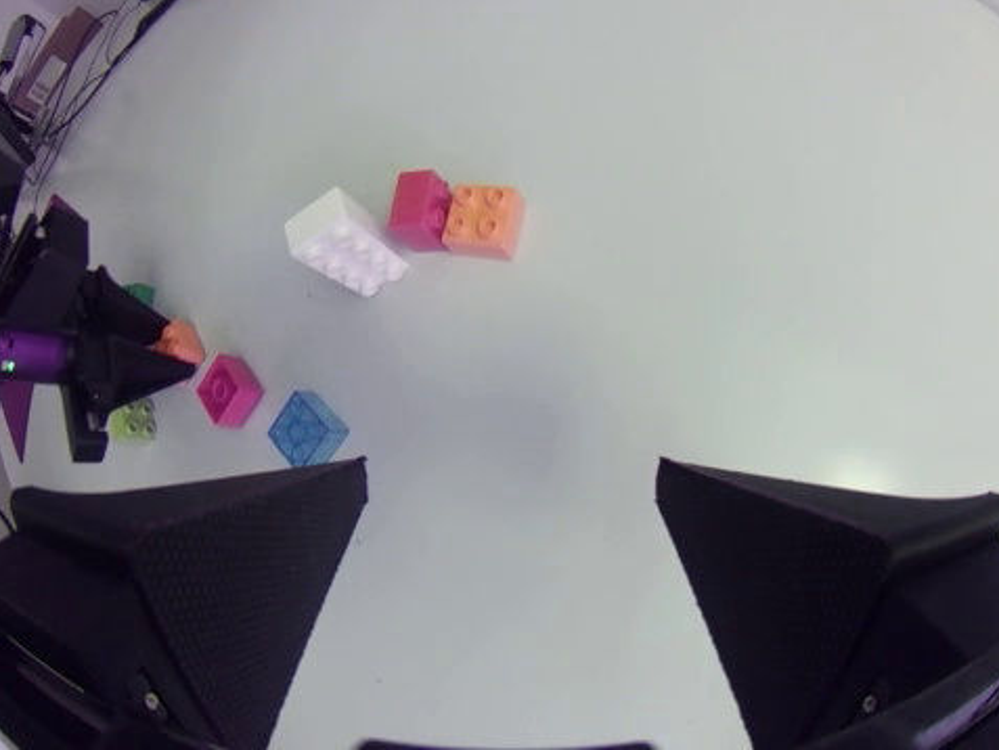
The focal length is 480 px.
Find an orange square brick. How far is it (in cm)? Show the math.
Location: (482, 227)
Opposite edges: (450, 215), (520, 225)
Size in pixels = sqrt((520 - 450)^2 + (225 - 215)^2) = 71 px
Real size: about 3.3 cm
Distance from the camera = focal length * real size / size in pixels = 480 * 3.3 / 71 = 22.3 cm
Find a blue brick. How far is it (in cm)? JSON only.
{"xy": [311, 432], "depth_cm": 21.8}
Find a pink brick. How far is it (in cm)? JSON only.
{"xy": [227, 390], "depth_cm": 23.6}
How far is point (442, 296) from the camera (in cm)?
23.4
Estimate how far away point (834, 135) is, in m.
0.20
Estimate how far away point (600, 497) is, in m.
0.20
